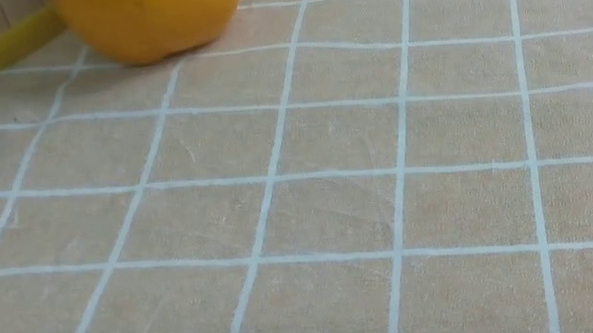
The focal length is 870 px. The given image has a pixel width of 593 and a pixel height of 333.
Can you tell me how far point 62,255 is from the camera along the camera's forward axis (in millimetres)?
310

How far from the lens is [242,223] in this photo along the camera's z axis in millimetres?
305

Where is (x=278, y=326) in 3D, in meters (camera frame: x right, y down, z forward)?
(-0.005, 0.049, 0.268)

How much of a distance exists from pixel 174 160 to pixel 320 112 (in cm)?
5.8

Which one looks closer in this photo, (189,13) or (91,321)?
(91,321)

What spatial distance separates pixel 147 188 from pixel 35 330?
0.214 feet

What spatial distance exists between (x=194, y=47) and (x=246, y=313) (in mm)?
150

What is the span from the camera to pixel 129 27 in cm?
36.3

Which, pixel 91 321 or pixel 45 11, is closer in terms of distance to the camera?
pixel 91 321

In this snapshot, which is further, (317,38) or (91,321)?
(317,38)

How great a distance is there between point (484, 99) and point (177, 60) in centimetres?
13.7

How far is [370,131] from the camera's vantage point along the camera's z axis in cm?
32.8

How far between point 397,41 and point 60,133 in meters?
0.142

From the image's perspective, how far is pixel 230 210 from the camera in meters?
0.311

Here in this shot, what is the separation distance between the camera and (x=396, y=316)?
262mm

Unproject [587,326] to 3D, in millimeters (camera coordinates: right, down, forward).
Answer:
(84, 47, 245)

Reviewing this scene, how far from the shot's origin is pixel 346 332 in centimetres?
26.2

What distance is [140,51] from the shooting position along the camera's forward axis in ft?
1.227

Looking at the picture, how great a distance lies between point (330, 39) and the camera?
37.9 centimetres

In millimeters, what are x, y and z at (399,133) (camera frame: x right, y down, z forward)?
(38, -12, 324)

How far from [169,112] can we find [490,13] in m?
0.144
